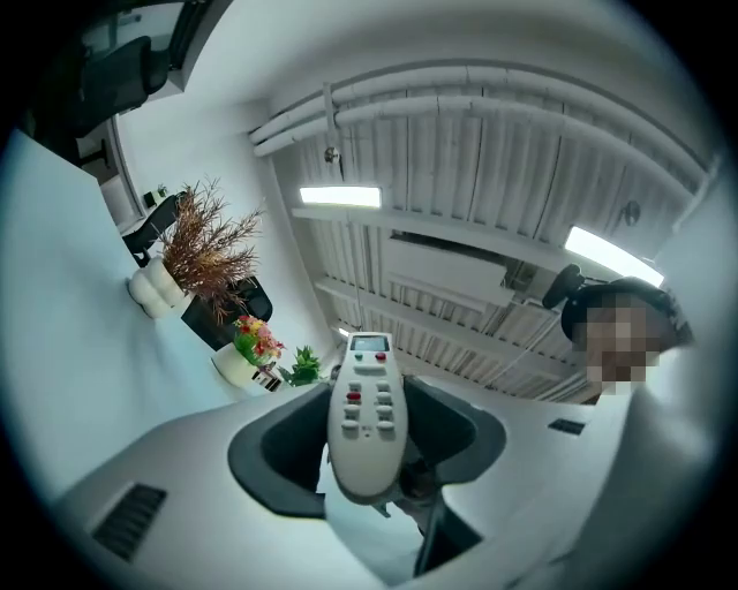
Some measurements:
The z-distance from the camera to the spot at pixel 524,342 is 2.61 m.
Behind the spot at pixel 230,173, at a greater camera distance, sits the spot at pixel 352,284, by 2.16 m.
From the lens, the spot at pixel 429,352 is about 4.39 m away.
